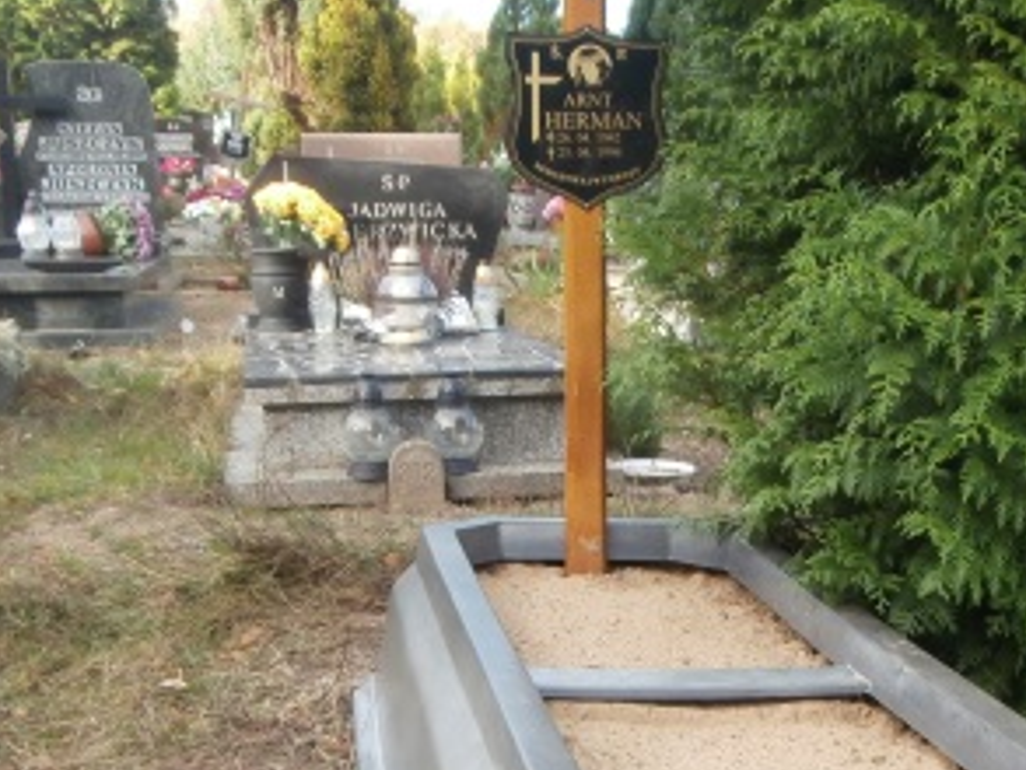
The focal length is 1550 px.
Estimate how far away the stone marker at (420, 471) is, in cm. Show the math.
Edges: (417, 437), (417, 513)
Physical size across the line of sight ~ 25.9 cm
Apparent size = 513 - 437 = 76 px
Depth = focal length * physical size / apparent size = 1550 * 25.9 / 76 = 528.2 cm
